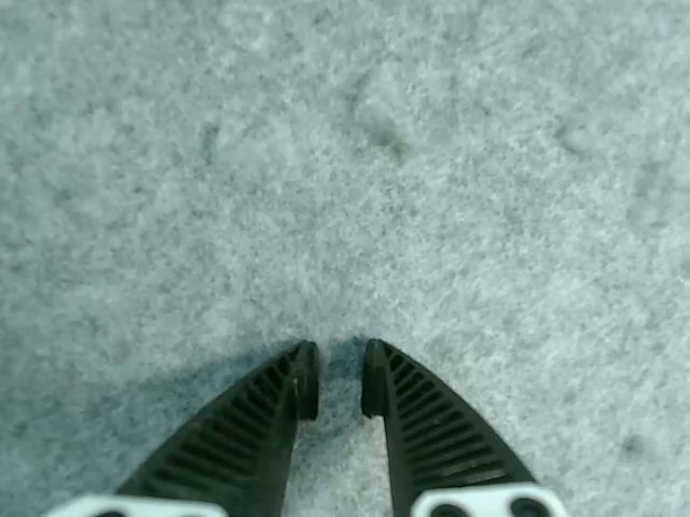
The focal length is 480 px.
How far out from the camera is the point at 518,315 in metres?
0.130

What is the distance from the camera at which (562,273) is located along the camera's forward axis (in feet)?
0.433

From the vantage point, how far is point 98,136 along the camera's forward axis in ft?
0.365

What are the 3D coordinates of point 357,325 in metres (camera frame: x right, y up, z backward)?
(0.001, -0.017, -0.122)

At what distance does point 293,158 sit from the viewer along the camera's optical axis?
11.9 cm

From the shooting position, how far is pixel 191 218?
0.377 feet

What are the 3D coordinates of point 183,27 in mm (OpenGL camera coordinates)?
(-40, 54, -115)

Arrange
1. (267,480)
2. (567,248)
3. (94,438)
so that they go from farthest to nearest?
1. (567,248)
2. (94,438)
3. (267,480)

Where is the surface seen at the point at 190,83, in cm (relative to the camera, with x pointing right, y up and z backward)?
(-3.9, 4.1, -11.5)

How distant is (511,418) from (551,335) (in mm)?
25

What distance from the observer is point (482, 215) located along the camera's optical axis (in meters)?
0.128

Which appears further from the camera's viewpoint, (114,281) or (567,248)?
(567,248)

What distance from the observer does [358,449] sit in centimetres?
12.2

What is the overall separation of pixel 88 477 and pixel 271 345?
0.164 ft

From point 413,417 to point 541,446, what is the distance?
0.184 feet

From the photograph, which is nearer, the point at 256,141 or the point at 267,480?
the point at 267,480

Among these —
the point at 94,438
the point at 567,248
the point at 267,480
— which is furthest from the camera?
the point at 567,248

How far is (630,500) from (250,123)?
144mm

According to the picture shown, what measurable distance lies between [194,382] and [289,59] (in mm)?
81

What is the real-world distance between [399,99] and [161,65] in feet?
0.189

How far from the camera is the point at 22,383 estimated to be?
10.8 centimetres

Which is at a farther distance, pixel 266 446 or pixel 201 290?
pixel 201 290

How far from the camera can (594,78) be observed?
0.134 m
